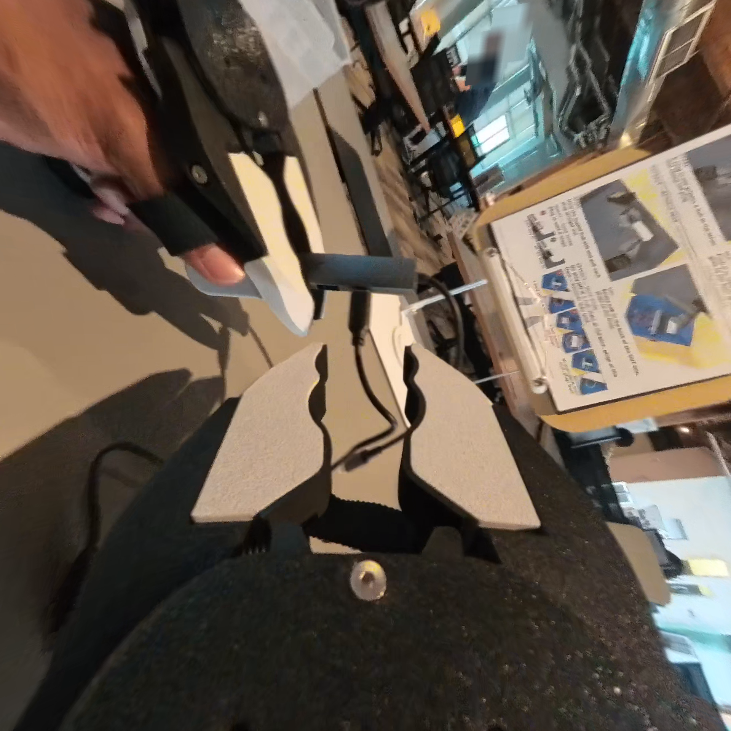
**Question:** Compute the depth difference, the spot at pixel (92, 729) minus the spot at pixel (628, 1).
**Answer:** About -395.1 centimetres.

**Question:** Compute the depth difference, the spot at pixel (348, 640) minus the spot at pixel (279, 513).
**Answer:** About -2.1 centimetres.

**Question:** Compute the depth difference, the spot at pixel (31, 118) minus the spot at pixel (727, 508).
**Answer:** About -448.0 centimetres.

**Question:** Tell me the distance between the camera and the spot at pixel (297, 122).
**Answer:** About 42.4 centimetres.

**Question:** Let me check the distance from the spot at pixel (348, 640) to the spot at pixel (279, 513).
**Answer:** About 2.8 centimetres.

